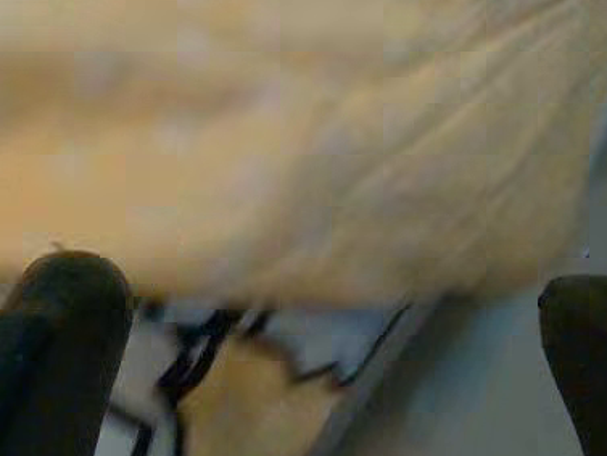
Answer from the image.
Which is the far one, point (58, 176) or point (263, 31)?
Point (263, 31)
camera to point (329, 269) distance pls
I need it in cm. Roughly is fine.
22 cm
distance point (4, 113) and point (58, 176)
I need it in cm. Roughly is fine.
2 cm
